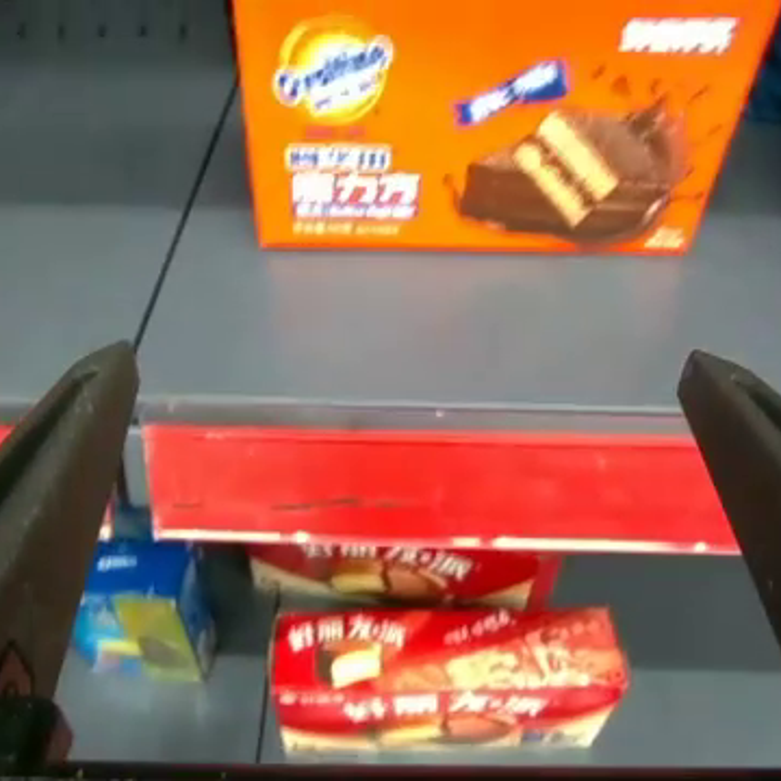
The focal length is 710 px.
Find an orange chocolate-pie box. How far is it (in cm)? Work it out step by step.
Location: (393, 680)
Endpoints: (272, 682), (627, 675)
Apparent size = √((627 − 272)² + (682 − 675)²) = 355 px
True size ≈ 23.6 cm
Distance from the camera = focal length × true size / apparent size = 710 × 23.6 / 355 = 47.2 cm
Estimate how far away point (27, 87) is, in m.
0.410
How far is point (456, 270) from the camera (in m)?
0.282
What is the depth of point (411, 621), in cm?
49.2
